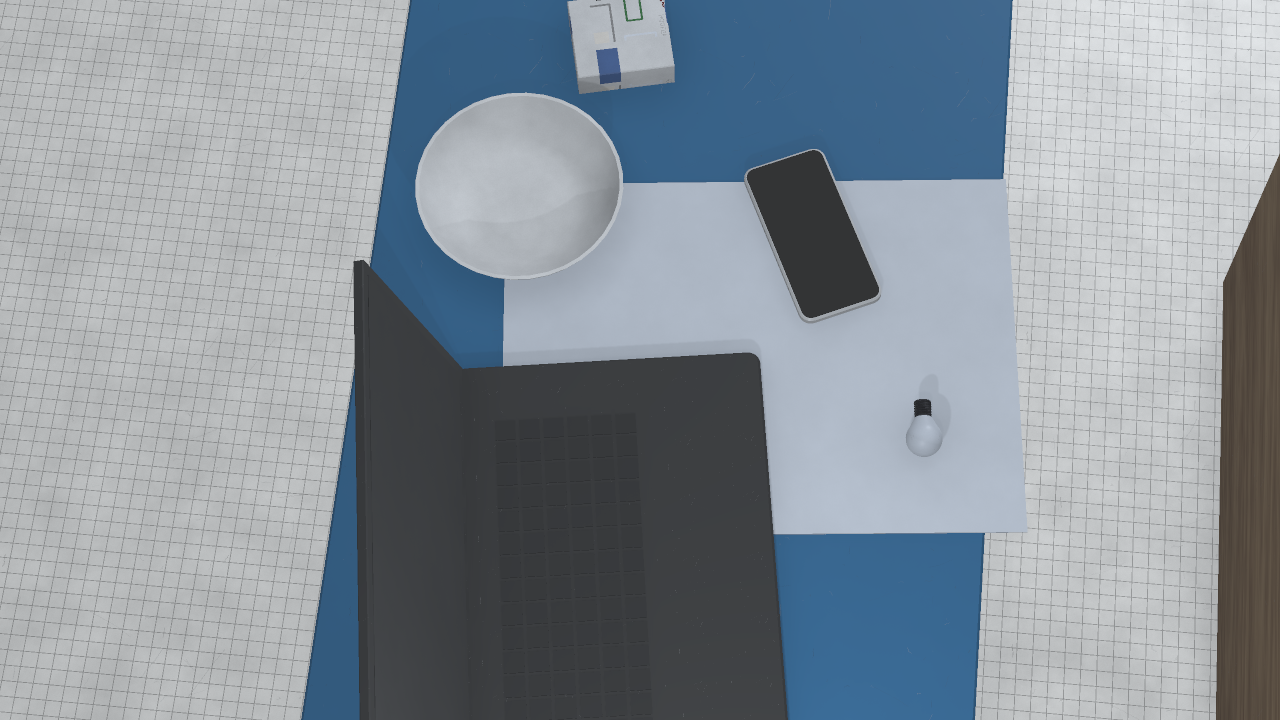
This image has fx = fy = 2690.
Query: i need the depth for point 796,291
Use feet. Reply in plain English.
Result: The distance between the lens and point 796,291 is 7.1 ft.
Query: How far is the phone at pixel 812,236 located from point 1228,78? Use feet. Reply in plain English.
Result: The direct distance between the phone at pixel 812,236 and point 1228,78 works out to 3.7 ft.
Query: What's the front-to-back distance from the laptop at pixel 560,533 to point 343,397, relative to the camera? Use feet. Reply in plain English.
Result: From the camera, point 343,397 is more distant than the laptop at pixel 560,533 by 3.0 ft.
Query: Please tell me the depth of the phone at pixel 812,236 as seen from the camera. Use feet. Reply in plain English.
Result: In camera coordinates, the phone at pixel 812,236 has a depth of 7.2 ft.
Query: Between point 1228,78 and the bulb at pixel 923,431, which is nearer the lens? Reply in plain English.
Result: Of point 1228,78 and the bulb at pixel 923,431, the one nearer the lens is the bulb at pixel 923,431.
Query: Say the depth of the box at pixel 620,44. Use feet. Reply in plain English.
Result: The camera is separated from the box at pixel 620,44 by 7.3 ft.
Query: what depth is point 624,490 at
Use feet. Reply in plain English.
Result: The distance from the camera to point 624,490 is 6.9 ft.
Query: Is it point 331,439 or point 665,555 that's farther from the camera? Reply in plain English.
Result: Comparing how far point 331,439 and point 665,555 are from the camera, the farther is point 331,439.
